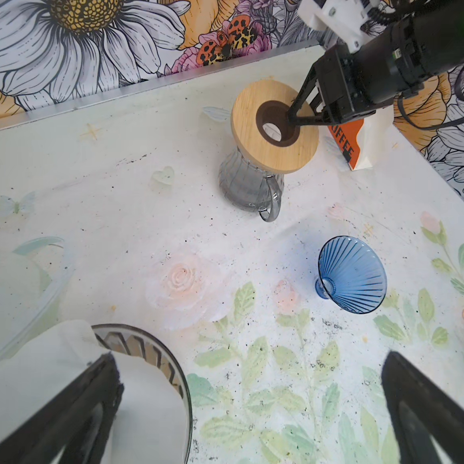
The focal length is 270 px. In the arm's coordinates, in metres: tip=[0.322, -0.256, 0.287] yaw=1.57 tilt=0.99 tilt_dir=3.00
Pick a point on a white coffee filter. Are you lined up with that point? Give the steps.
White coffee filter: at (52, 372)
Where the gripper would land, going straight down: (202, 377)
Offset right in the image ≈ -0.100 m
Offset up in the image ≈ 0.002 m
Image right, in the arm's axes = (cos(yaw), sin(yaw)) = (cos(1.57), sin(1.57)) = (0.001, 1.000)
Image up, in the arm's axes = (-sin(yaw), cos(yaw)) = (-1.000, 0.001)
Move = offset right * image right + offset up * image up = -0.100 * (0.001, 1.000) + 0.002 * (-1.000, 0.001) = (-0.002, -0.100) m
Target = tip + move = (0.322, -0.256) + (-0.002, -0.100) = (0.320, -0.356) m
Length of the move = sqrt((-0.002)^2 + (-0.100)^2) = 0.100 m
Lined up (within 0.02 m)? 0.100 >= 0.02, so no
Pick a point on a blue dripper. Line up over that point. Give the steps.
Blue dripper: at (350, 276)
Where the gripper would land, going straight down: (202, 377)
Offset right in the image ≈ 0.194 m
Offset up in the image ≈ 0.115 m
Image right, in the arm's axes = (cos(yaw), sin(yaw)) = (cos(1.57), sin(1.57)) = (0.001, 1.000)
Image up, in the arm's axes = (-sin(yaw), cos(yaw)) = (-1.000, 0.001)
Move = offset right * image right + offset up * image up = 0.194 * (0.001, 1.000) + 0.115 * (-1.000, 0.001) = (-0.115, 0.194) m
Target = tip + move = (0.322, -0.256) + (-0.115, 0.194) = (0.207, -0.062) m
Length of the move = sqrt((-0.115)^2 + 0.194^2) = 0.226 m
Lined up already (within 0.02 m)? 0.226 >= 0.02, so no
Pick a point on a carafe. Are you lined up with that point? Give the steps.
Carafe: at (242, 184)
Where the gripper would land, going straight down: (202, 377)
Offset right in the image ≈ 0.034 m
Offset up in the image ≈ 0.228 m
Image right, in the arm's axes = (cos(yaw), sin(yaw)) = (cos(1.57), sin(1.57)) = (0.001, 1.000)
Image up, in the arm's axes = (-sin(yaw), cos(yaw)) = (-1.000, 0.001)
Move = offset right * image right + offset up * image up = 0.034 * (0.001, 1.000) + 0.228 * (-1.000, 0.001) = (-0.228, 0.034) m
Target = tip + move = (0.322, -0.256) + (-0.228, 0.034) = (0.094, -0.222) m
Length of the move = sqrt((-0.228)^2 + 0.034^2) = 0.231 m
Lined up (within 0.02 m)? 0.231 >= 0.02, so no
